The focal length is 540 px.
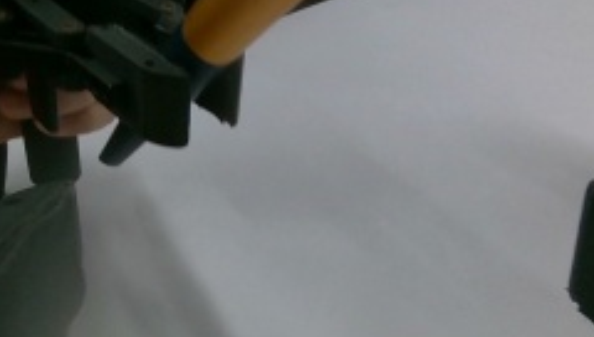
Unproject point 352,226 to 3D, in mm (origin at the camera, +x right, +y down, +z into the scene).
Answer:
(28, 29, 272)

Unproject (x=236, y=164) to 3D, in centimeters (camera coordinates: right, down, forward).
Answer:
(-3.8, -0.2, 33.9)

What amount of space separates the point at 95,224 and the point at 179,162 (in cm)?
6.8

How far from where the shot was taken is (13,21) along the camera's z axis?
0.16 m

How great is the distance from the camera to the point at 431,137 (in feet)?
1.04

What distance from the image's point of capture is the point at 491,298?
22.0 cm

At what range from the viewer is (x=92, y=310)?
0.855 feet

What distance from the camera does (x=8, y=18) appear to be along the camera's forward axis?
0.16 m

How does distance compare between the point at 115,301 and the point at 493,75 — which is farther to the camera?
the point at 493,75

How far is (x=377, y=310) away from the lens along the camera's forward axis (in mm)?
227

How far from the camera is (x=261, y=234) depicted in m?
0.28

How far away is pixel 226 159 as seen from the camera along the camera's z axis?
34.5 centimetres

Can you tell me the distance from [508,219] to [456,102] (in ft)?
0.36

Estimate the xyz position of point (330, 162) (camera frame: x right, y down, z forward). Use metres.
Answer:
(0.020, -0.004, 0.320)

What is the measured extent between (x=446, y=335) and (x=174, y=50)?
0.15m

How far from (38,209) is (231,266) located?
0.644ft

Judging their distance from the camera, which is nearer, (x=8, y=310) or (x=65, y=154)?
(x=8, y=310)

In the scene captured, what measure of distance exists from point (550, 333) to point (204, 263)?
0.16 m

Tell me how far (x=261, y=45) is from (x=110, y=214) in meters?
0.23

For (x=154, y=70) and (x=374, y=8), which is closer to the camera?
(x=154, y=70)

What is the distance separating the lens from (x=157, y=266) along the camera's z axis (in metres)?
0.28

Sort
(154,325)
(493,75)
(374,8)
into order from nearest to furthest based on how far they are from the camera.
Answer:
(154,325) < (493,75) < (374,8)

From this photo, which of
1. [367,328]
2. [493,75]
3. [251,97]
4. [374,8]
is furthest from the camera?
[374,8]
